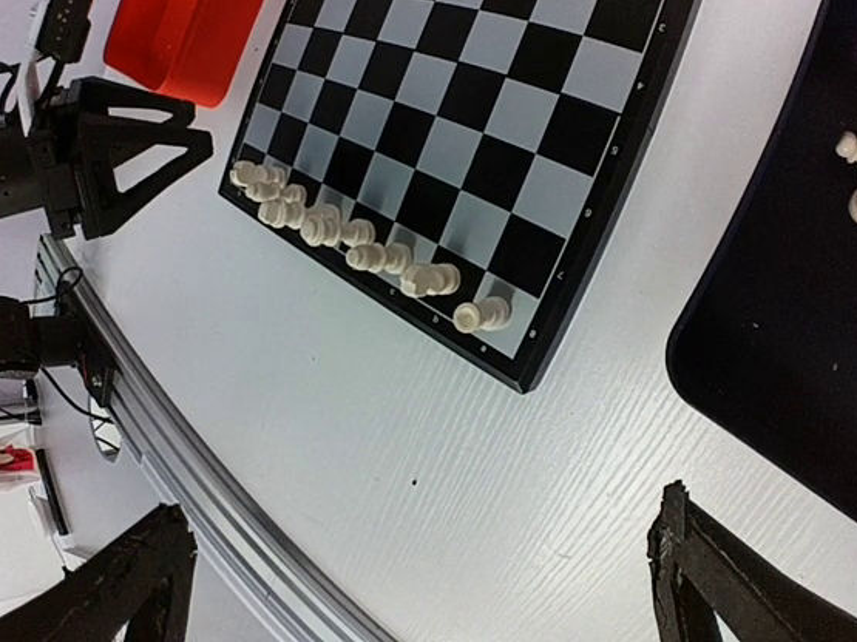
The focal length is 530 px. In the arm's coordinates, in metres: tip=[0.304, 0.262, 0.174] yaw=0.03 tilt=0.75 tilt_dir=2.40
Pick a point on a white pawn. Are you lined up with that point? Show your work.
White pawn: pixel (488, 314)
Spot straight below the gripper: (621, 387)
Gap right in the picture ~ -0.058 m
Gap up in the picture ~ 0.038 m
Picture right, in the arm's axes = (cos(yaw), sin(yaw)) = (cos(0.03), sin(0.03)) = (1.000, 0.030)
Picture up, in the arm's axes = (-sin(yaw), cos(yaw)) = (-0.030, 1.000)
Move = gap right * picture right + gap up * picture up = -0.058 * (1.000, 0.030) + 0.038 * (-0.030, 1.000) = (-0.059, 0.036) m
Target = tip + move = (0.304, 0.262) + (-0.059, 0.036) = (0.245, 0.298) m
Distance to move = sqrt((-0.059)**2 + 0.036**2) = 0.069 m
Lined up (within 0.02 m)? 0.069 >= 0.02, so no
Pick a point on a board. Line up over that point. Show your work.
Board: pixel (457, 94)
Spot straight below the gripper: (621, 387)
Gap right in the picture ~ -0.078 m
Gap up in the picture ~ 0.153 m
Picture right, in the arm's axes = (cos(yaw), sin(yaw)) = (cos(0.03), sin(0.03)) = (1.000, 0.030)
Picture up, in the arm's axes = (-sin(yaw), cos(yaw)) = (-0.030, 1.000)
Move = gap right * picture right + gap up * picture up = -0.078 * (1.000, 0.030) + 0.153 * (-0.030, 1.000) = (-0.083, 0.151) m
Target = tip + move = (0.304, 0.262) + (-0.083, 0.151) = (0.221, 0.413) m
Distance to move = sqrt((-0.083)**2 + 0.151**2) = 0.172 m
Already lined up (within 0.02 m)? 0.172 >= 0.02, so no
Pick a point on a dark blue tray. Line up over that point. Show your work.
Dark blue tray: pixel (791, 352)
Spot straight below the gripper: (621, 387)
Gap right in the picture ~ 0.082 m
Gap up in the picture ~ 0.019 m
Picture right, in the arm's axes = (cos(yaw), sin(yaw)) = (cos(0.03), sin(0.03)) = (1.000, 0.030)
Picture up, in the arm's axes = (-sin(yaw), cos(yaw)) = (-0.030, 1.000)
Move = gap right * picture right + gap up * picture up = 0.082 * (1.000, 0.030) + 0.019 * (-0.030, 1.000) = (0.081, 0.021) m
Target = tip + move = (0.304, 0.262) + (0.081, 0.021) = (0.385, 0.283) m
Distance to move = sqrt(0.081**2 + 0.021**2) = 0.084 m
Already lined up (within 0.02 m)? 0.084 >= 0.02, so no
